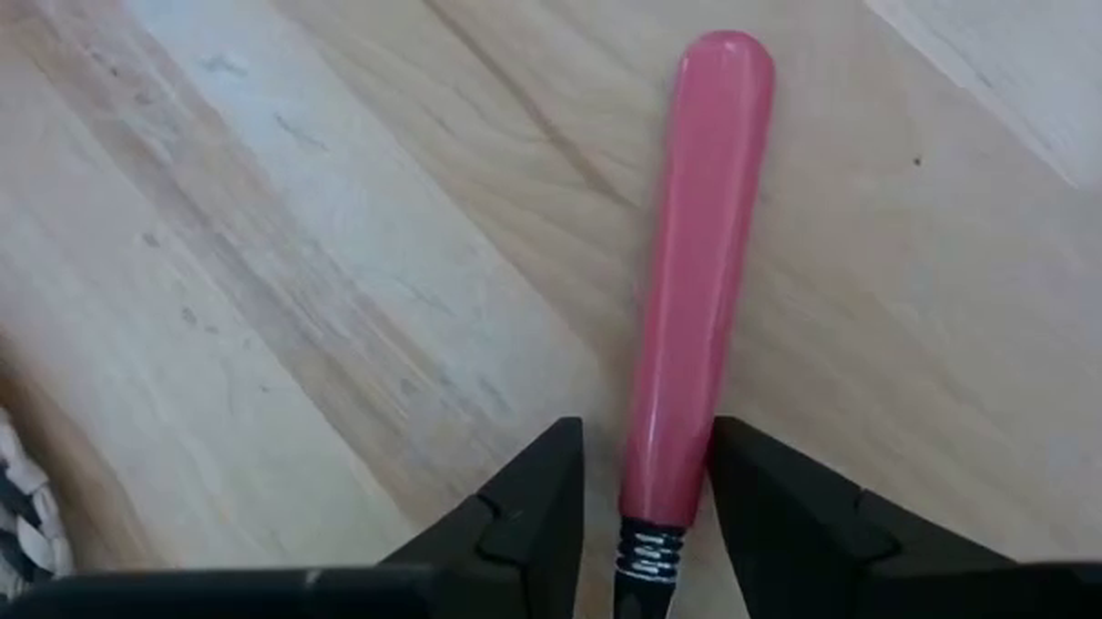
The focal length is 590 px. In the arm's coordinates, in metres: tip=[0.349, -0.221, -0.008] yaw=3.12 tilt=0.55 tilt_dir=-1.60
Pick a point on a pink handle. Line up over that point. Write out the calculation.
Pink handle: at (722, 101)
Where the gripper would land: (642, 437)
Offset right in the picture ≈ 0.012 m
Offset up in the picture ≈ 0.053 m
Picture right, in the arm's axes = (cos(yaw), sin(yaw)) = (cos(3.12), sin(3.12)) = (-1.000, 0.022)
Picture up, in the arm's axes = (-sin(yaw), cos(yaw)) = (-0.022, -1.000)
Move = offset right × picture right + offset up × picture up = 0.012 × (-1.000, 0.022) + 0.053 × (-0.022, -1.000) = (-0.013, -0.053) m
New position = tip + move = (0.349, -0.221) + (-0.013, -0.053) = (0.336, -0.274) m
Length of the move = √((-0.013)² + (-0.053)²) = 0.055 m
Lined up before moving (within 0.02 m)? 0.055 ≥ 0.02, so no
